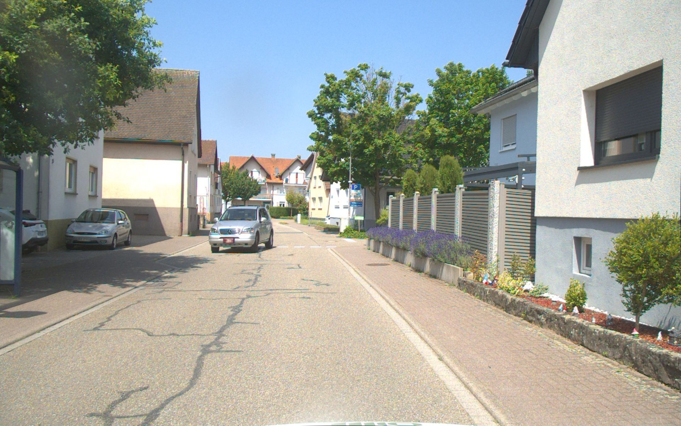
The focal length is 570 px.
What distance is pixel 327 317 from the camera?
8626 millimetres

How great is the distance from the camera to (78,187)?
24.4 metres

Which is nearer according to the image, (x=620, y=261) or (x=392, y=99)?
(x=620, y=261)

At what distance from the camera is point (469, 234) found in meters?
13.3

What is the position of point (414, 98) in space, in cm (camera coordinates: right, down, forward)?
(446, -684, 3716)

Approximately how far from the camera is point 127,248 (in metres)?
22.9

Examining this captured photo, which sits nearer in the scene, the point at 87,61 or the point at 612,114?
the point at 612,114

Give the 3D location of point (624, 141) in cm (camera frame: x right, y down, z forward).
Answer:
(522, -121, 1074)

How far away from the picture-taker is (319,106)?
127 ft

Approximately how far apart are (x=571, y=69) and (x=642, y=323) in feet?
14.2

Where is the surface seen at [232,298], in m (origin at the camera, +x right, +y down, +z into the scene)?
(-2.10, 1.57, 10.57)

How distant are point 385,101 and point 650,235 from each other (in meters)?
32.7

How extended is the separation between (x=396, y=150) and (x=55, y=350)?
106ft

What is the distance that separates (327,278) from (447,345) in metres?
7.37

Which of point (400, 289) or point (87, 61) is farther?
point (87, 61)

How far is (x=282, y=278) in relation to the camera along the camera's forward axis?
45.4 feet

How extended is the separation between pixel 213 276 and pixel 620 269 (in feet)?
33.6

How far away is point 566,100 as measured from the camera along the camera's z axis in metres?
10.1

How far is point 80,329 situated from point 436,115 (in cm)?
3359

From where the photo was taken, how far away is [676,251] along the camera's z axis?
605 cm

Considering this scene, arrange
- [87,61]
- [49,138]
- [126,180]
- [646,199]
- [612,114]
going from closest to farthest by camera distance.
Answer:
1. [646,199]
2. [612,114]
3. [49,138]
4. [87,61]
5. [126,180]

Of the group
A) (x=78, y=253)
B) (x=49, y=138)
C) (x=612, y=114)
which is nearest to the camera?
(x=612, y=114)

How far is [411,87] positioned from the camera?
3630 cm
